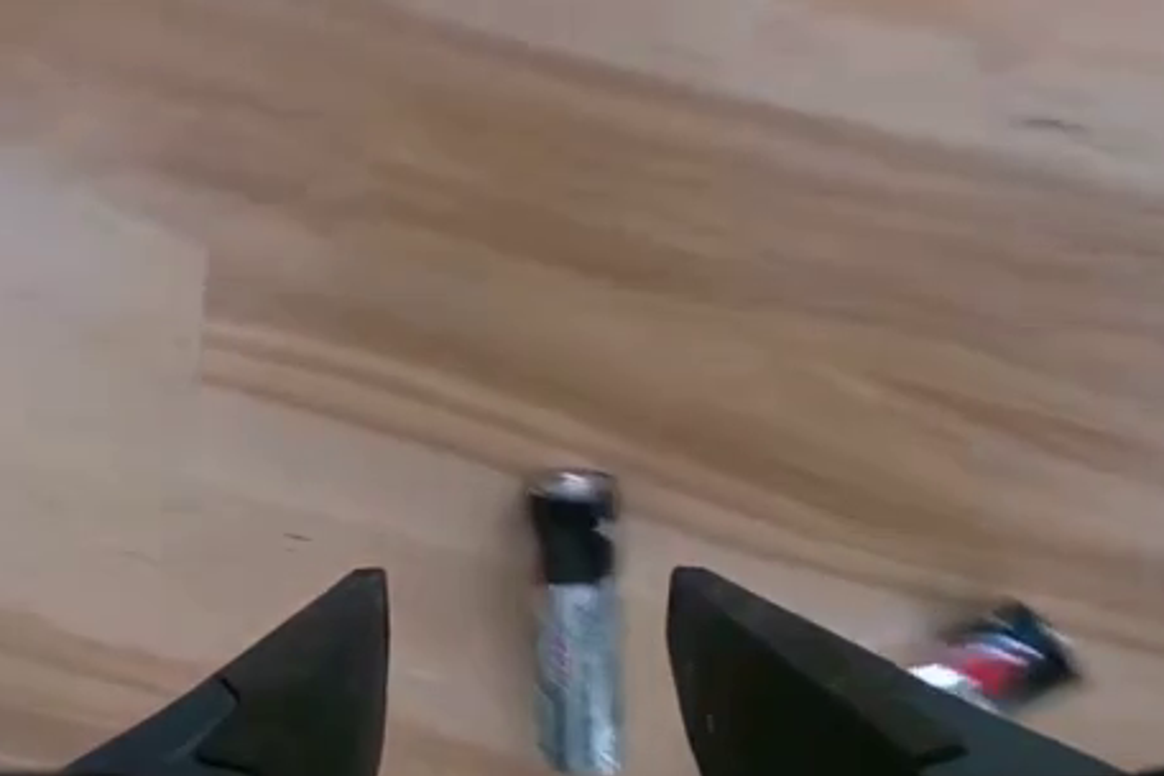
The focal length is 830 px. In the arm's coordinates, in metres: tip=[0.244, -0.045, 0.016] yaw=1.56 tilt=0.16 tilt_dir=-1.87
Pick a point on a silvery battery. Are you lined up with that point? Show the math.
Silvery battery: at (567, 496)
Where the gripper would land: (550, 545)
Gap right in the image ≈ 0.003 m
Gap up in the image ≈ 0.007 m
Image right, in the arm's axes = (cos(yaw), sin(yaw)) = (cos(1.56), sin(1.56)) = (0.011, 1.000)
Image up, in the arm's axes = (-sin(yaw), cos(yaw)) = (-1.000, 0.011)
Move = gap right * image right + gap up * image up = 0.003 * (0.011, 1.000) + 0.007 * (-1.000, 0.011) = (-0.007, 0.003) m
New position = tip + move = (0.244, -0.045) + (-0.007, 0.003) = (0.237, -0.042) m
Length of the move = sqrt((-0.007)^2 + 0.003^2) = 0.008 m
Lined up (within 0.02 m)? 0.008 < 0.02, so yes
